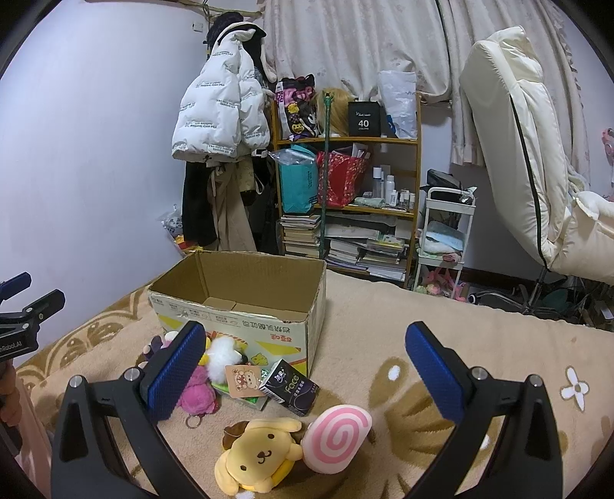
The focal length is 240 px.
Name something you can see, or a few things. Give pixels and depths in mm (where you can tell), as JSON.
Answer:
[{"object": "yellow dog plush", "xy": [260, 457]}, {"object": "dark tissue pack", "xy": [291, 387], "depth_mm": 251}, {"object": "box", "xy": [245, 303], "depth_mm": 443}, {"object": "pink spiral plush", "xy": [337, 439], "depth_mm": 175}]

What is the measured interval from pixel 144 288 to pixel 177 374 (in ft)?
1.914

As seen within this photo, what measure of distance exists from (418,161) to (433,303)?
66.8 cm

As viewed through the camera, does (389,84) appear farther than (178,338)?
Yes

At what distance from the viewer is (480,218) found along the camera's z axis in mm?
1030

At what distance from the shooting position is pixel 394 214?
39.19 inches

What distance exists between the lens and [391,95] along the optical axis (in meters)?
0.803

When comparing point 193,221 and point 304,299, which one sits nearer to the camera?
point 304,299

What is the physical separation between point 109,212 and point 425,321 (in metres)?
1.385

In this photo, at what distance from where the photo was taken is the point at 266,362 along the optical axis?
0.952 feet

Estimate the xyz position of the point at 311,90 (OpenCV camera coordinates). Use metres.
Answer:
(0.031, -0.800, 0.953)

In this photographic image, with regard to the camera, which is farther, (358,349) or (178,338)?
(358,349)

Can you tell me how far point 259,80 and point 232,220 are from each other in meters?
0.776

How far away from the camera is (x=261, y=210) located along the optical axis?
130.8 centimetres

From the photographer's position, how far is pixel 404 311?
416mm

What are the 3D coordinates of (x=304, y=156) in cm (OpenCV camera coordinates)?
(-0.2, -45.8, 103.3)

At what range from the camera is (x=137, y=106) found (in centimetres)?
86.6

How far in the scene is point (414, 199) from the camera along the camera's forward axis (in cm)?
97.6
